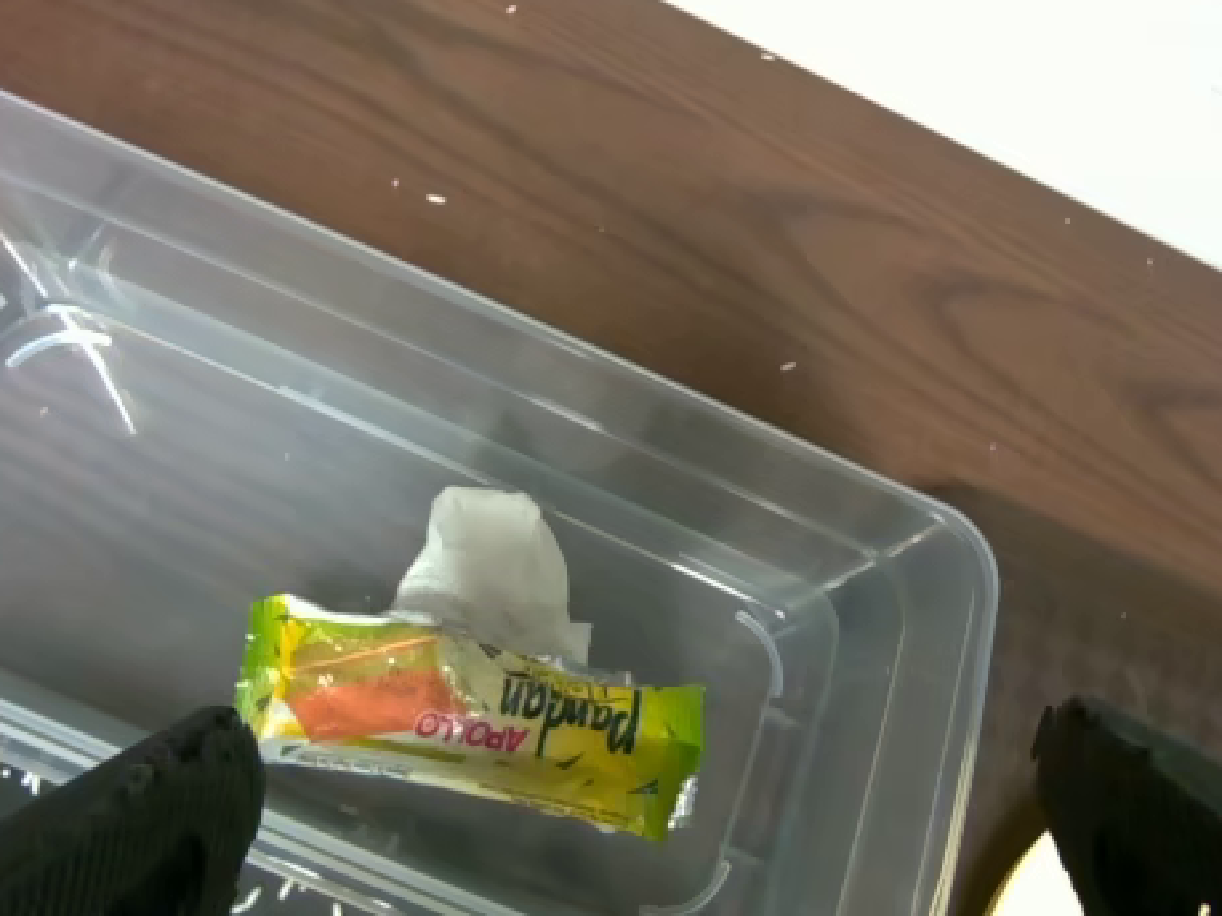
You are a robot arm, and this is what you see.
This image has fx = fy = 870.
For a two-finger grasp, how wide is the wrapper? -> 4.2 cm
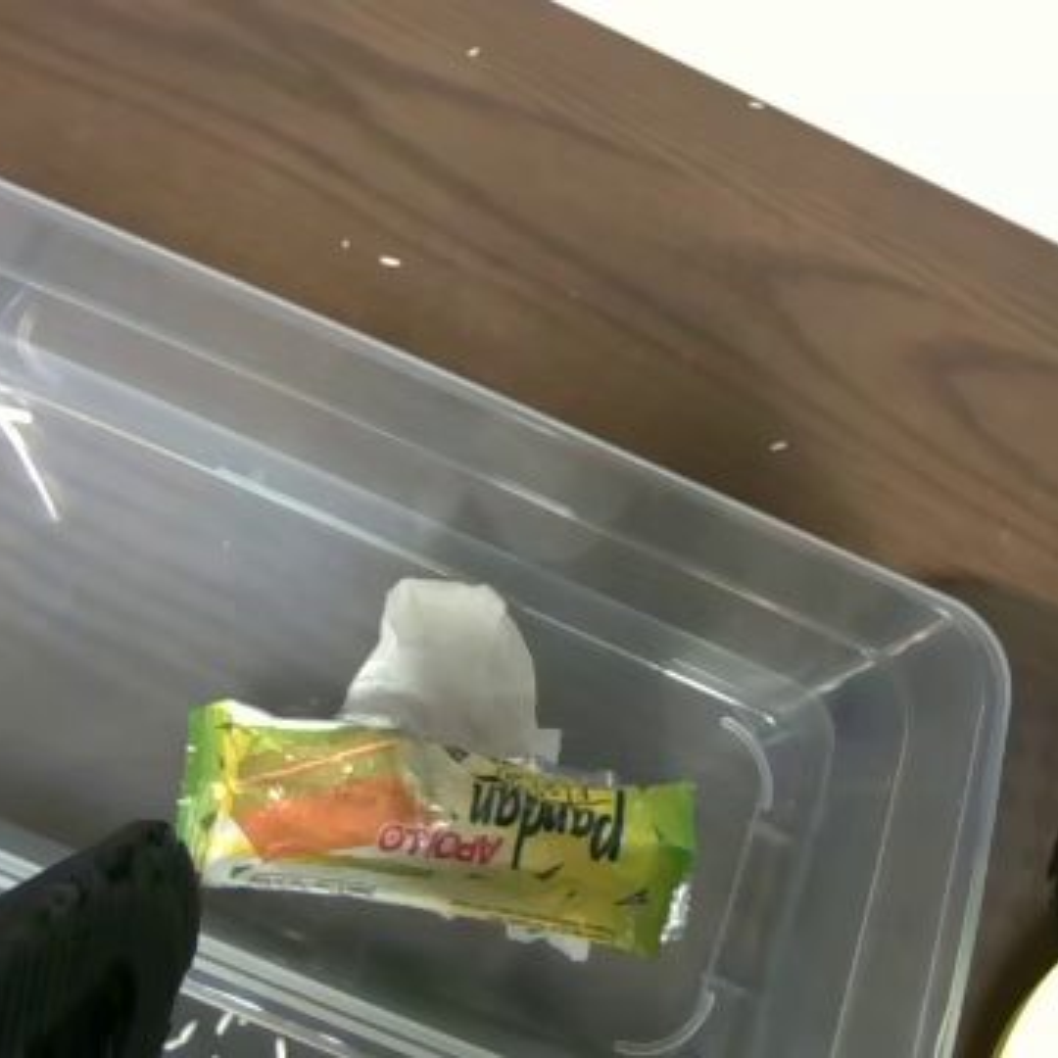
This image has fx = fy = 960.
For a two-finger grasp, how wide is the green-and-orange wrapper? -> 3.9 cm
